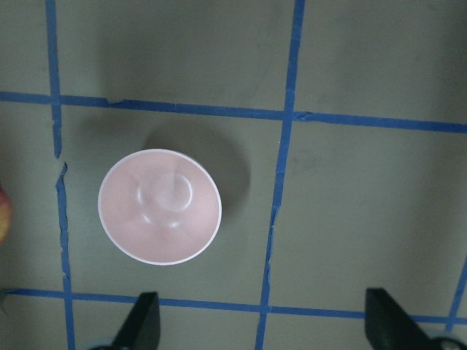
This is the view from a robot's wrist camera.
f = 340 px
Q1. remaining fingertip advance to the bowl located at (160, 205) (metres)?
A1. About 0.223 metres.

Q2. What is the two-direction offset between the gripper axis and the bowl located at (160, 205) (metres)?
A2. Left: 0.098 metres, up: 0.001 metres.

